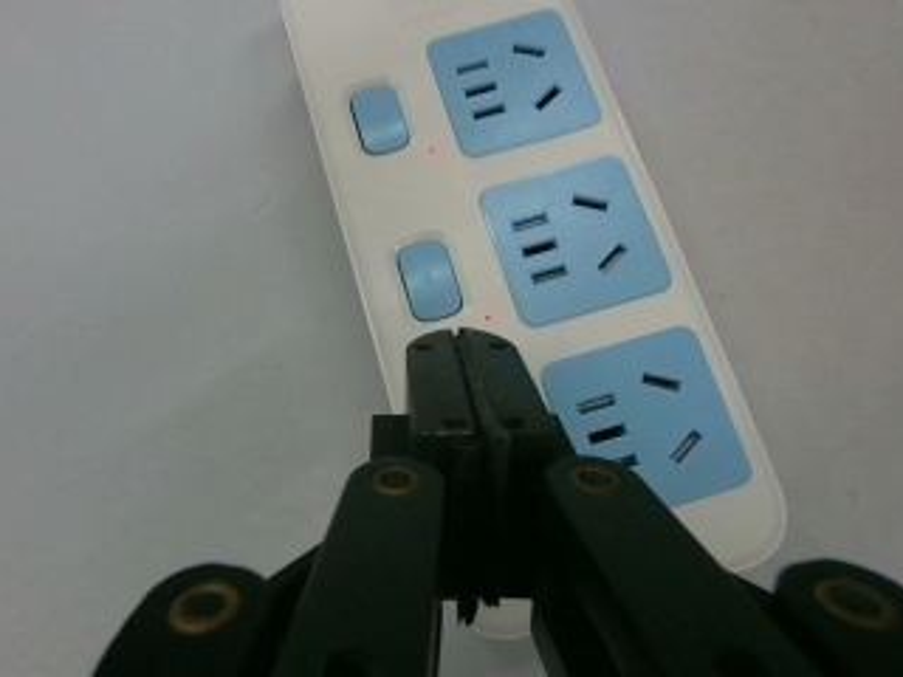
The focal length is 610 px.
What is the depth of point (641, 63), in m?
0.18
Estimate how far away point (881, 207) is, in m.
0.17
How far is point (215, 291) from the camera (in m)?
0.17
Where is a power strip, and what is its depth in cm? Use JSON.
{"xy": [512, 241], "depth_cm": 13.7}
